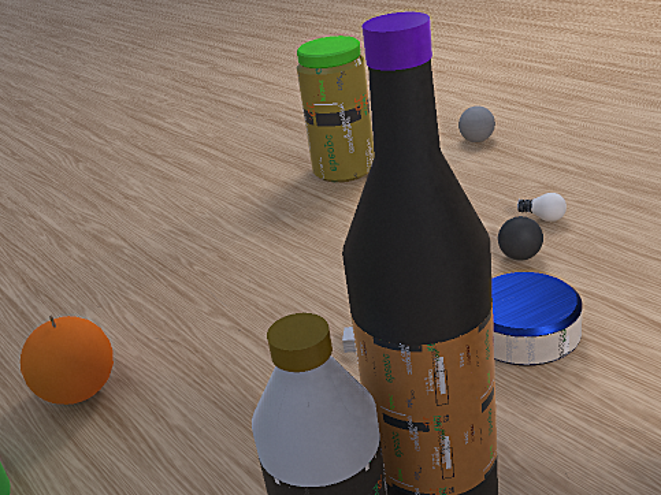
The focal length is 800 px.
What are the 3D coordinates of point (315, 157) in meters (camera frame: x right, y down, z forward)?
(-0.017, -0.103, 0.918)

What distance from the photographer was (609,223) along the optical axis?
2.517ft

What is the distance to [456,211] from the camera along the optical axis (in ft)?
1.26

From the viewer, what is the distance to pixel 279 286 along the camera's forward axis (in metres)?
0.75

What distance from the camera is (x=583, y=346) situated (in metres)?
0.62

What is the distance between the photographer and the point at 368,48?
356mm

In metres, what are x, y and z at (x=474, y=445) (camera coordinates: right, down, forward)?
(0.080, 0.110, 0.442)

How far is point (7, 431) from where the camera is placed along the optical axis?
615 mm

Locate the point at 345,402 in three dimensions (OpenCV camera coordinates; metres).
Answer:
(0.007, 0.075, 0.384)

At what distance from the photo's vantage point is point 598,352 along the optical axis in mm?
608

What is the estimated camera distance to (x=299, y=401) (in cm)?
37.7

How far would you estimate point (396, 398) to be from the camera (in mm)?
423
